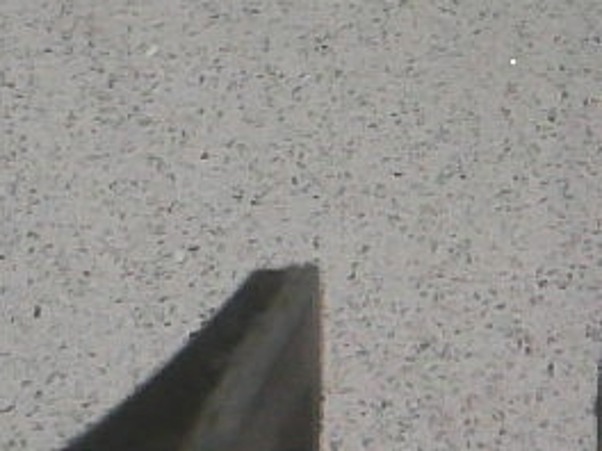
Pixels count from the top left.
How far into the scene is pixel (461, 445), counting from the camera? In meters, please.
About 0.310 m.
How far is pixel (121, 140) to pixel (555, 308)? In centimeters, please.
About 15.6 cm.
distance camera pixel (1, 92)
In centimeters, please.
About 40.7 cm.
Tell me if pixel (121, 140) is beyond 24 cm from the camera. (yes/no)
Yes.
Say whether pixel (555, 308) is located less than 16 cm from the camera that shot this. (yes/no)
No.
